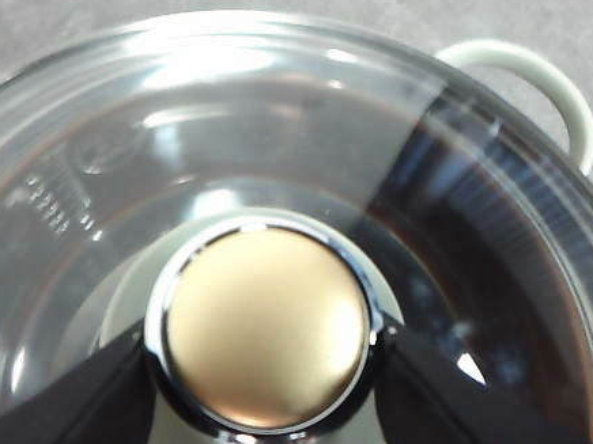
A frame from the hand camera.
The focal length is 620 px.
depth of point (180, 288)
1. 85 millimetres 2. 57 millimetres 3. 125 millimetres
3. 125 millimetres
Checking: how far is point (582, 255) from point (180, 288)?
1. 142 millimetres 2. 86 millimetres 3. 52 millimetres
1. 142 millimetres
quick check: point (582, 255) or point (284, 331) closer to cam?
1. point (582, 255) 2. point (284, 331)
2. point (284, 331)
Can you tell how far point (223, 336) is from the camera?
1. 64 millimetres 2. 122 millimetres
2. 122 millimetres
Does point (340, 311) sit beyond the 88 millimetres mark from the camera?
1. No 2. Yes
2. Yes
